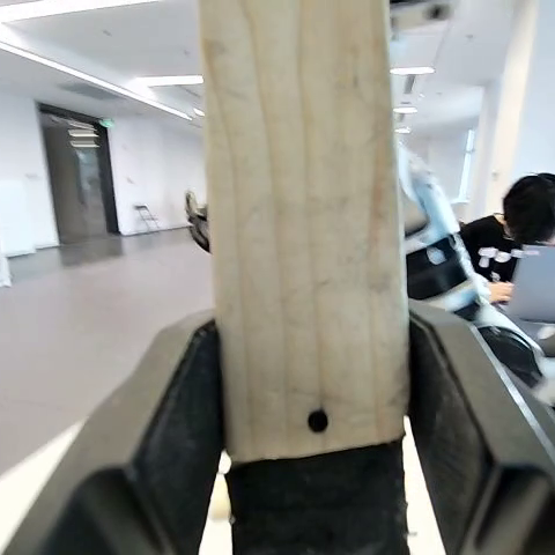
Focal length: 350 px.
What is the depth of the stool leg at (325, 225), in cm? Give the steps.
Real size ≈ 4.1 cm
Edge pixels: (210, 233), (401, 221)
Apparent size = sqrt((401 - 210)^2 + (233 - 221)^2) = 191 px
Depth = focal length * real size / apparent size = 350 * 4.1 / 191 = 7.5 cm
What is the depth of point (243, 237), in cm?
7.5
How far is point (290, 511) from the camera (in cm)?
8.0
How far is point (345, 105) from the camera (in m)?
0.07
